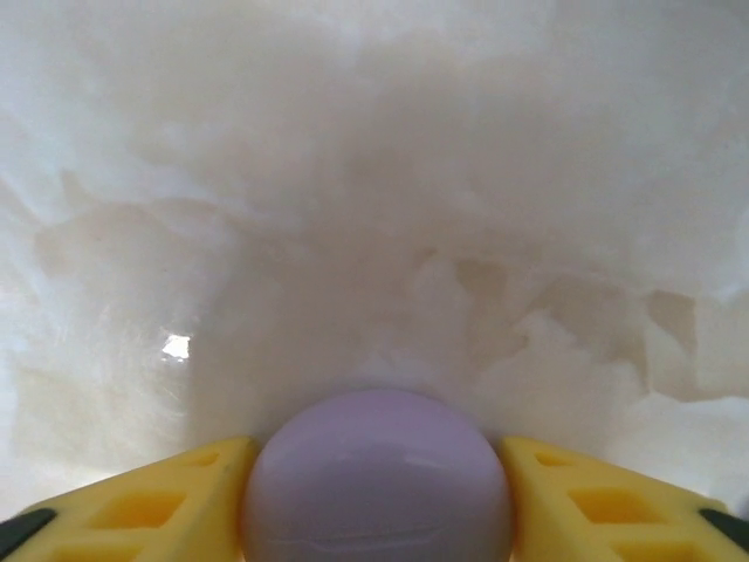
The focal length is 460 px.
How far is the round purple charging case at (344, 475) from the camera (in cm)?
7.8
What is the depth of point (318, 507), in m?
0.07
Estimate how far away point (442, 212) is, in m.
0.08
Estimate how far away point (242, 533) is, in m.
0.08
